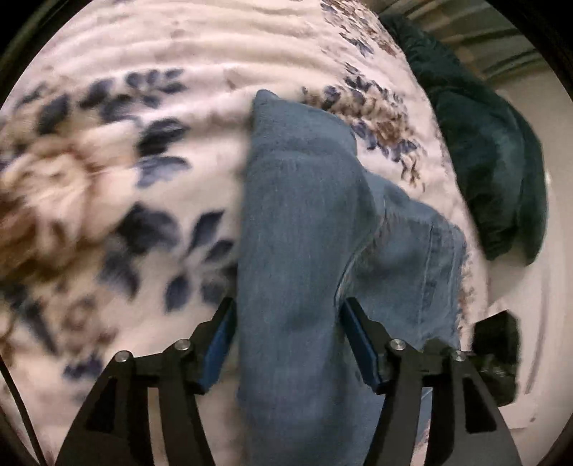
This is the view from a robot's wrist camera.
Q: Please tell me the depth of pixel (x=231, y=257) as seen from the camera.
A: 10.7 cm, roughly.
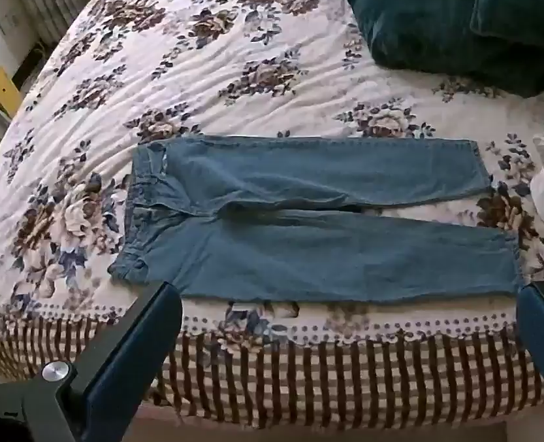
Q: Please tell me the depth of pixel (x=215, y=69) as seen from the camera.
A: 127.2 cm, roughly.
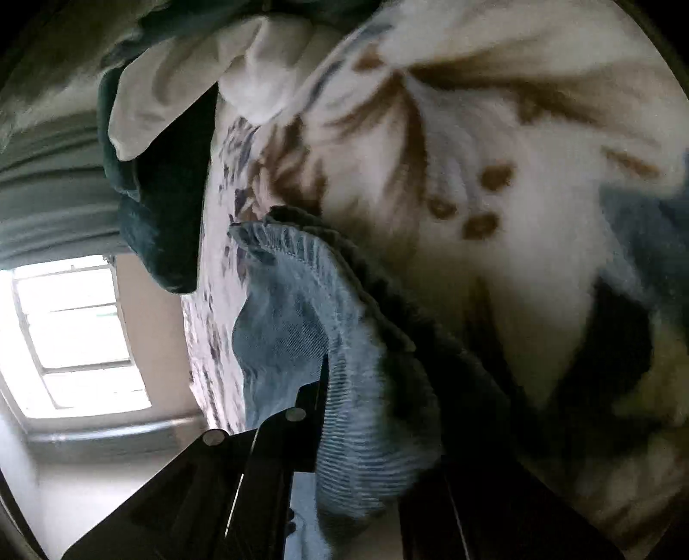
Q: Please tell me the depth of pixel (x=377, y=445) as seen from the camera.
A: 6.2 cm, roughly.
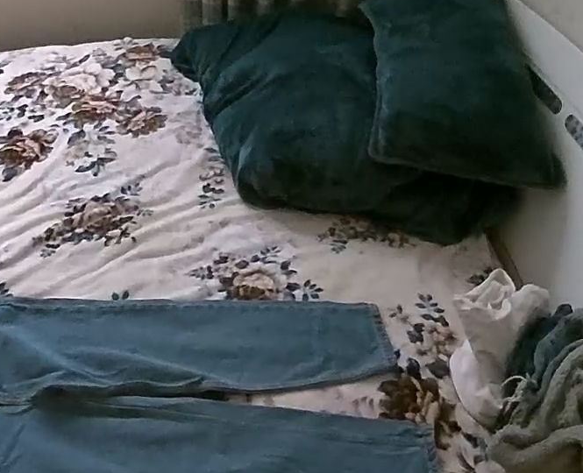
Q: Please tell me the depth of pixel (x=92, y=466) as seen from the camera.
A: 79.8 cm, roughly.
